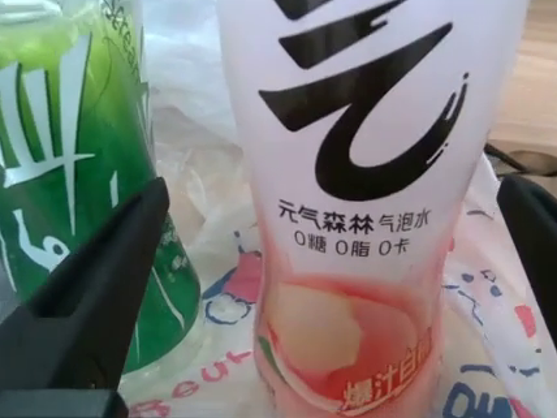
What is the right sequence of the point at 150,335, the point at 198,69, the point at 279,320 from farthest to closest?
1. the point at 198,69
2. the point at 150,335
3. the point at 279,320

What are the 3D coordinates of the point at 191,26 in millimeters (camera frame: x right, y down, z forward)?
(-39, -83, 195)

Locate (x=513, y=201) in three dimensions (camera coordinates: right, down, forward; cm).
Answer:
(6.2, -0.2, 10.9)

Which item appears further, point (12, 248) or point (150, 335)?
point (150, 335)

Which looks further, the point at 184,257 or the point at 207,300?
the point at 207,300

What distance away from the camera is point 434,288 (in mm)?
119

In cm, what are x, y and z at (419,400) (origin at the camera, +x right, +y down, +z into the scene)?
(4.6, 6.2, 13.6)

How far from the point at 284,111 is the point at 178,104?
138 millimetres

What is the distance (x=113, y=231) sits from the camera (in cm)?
9.8

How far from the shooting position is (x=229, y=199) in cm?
24.5

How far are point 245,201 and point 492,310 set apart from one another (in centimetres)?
14.6

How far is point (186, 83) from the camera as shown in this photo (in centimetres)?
20.3

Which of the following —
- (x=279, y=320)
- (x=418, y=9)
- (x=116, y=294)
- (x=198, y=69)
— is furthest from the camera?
(x=198, y=69)

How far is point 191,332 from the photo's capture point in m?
0.188

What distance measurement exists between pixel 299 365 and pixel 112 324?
0.199 feet

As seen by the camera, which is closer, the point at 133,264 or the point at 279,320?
the point at 133,264

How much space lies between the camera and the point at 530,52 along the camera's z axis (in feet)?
1.080

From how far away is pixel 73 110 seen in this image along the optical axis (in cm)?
12.1

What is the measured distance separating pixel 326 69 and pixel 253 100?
0.018 m

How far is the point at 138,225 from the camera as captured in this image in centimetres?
10.1

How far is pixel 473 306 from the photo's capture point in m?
0.152

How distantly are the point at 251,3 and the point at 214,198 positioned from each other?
0.560ft

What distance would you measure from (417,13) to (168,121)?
0.162 meters
